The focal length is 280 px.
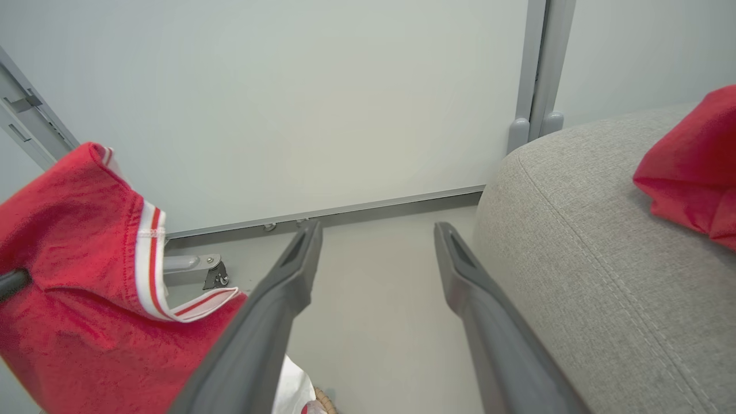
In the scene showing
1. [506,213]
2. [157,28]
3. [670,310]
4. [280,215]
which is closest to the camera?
[670,310]

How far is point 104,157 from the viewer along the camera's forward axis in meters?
0.169

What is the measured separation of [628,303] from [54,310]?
36.8 centimetres

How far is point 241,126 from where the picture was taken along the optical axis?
0.597 meters

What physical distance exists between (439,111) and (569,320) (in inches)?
18.15

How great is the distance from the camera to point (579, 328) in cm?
20.6

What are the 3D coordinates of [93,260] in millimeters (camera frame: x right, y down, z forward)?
(-172, 34, 171)

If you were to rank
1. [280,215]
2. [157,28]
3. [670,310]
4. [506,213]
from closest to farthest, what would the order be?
[670,310] < [506,213] < [157,28] < [280,215]

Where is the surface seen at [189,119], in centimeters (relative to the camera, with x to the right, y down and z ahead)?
(-37.4, -18.2, 58.6)

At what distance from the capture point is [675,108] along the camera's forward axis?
1.009 ft

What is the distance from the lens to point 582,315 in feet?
0.678

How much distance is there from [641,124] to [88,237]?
1.626ft

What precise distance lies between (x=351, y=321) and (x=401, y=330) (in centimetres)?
10.5

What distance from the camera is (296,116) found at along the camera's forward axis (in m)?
0.584

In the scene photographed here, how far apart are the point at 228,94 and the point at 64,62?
1.036ft

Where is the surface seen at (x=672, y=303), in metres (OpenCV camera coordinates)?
(0.191, 0.061, 0.168)

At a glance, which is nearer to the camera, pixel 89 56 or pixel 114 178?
pixel 114 178

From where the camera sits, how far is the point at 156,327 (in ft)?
0.661

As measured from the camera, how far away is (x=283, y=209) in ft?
2.430

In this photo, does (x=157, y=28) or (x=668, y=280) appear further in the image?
(x=157, y=28)

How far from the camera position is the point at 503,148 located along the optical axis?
2.071 feet

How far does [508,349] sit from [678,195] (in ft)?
0.740

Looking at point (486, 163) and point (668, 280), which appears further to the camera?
point (486, 163)
